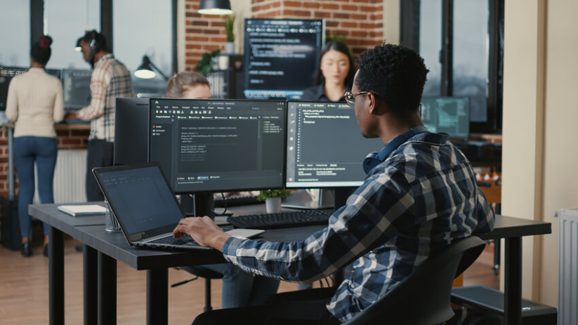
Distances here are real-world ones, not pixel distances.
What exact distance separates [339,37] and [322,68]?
1515 millimetres

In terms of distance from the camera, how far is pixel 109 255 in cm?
190

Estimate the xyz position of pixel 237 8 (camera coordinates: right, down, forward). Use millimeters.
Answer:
(-467, -1400, 6387)

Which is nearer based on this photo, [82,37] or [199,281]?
[199,281]

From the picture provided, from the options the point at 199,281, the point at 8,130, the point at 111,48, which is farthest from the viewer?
the point at 111,48

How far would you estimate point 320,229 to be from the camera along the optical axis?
2213mm

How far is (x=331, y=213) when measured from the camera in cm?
240

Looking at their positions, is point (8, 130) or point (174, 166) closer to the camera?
point (174, 166)

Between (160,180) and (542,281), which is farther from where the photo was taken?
(542,281)

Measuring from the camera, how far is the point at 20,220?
5.07 metres

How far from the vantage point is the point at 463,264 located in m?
1.59

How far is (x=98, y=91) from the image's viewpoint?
4.87m

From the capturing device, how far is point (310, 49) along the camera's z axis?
18.2 ft

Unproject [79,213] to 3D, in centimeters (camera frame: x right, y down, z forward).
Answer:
(-70, 17, 236)

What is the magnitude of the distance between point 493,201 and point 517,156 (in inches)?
32.8

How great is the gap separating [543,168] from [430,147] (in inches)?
78.0

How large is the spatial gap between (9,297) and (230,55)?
2.66 meters

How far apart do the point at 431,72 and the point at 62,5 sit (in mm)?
3233

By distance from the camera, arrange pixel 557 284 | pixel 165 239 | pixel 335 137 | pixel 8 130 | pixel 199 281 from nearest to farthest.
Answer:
1. pixel 165 239
2. pixel 335 137
3. pixel 557 284
4. pixel 199 281
5. pixel 8 130

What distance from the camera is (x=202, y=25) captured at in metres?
6.54

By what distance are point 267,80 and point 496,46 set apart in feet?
5.67

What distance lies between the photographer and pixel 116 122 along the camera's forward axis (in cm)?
237

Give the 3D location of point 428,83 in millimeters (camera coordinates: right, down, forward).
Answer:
(1156, -657, 5805)
